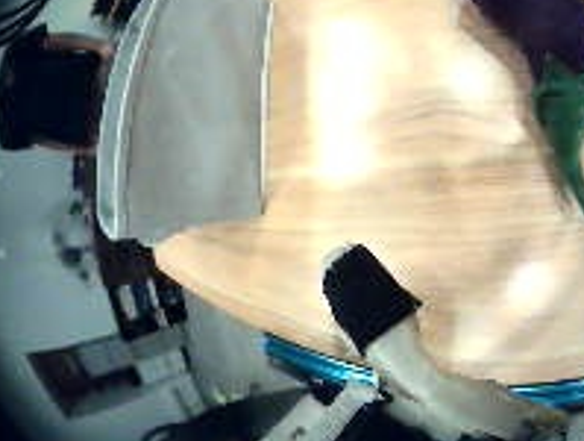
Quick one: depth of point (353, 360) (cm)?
21.7 centimeters
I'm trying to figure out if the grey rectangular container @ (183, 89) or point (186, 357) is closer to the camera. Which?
The grey rectangular container @ (183, 89)
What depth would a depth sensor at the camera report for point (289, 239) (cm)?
25.0 centimeters
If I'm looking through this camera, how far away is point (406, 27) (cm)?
13.2 centimeters
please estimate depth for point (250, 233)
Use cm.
29.0 centimeters
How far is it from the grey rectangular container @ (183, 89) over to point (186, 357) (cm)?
353.1 centimeters
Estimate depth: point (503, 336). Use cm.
12.1 centimeters
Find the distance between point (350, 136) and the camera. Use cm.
18.6 centimeters
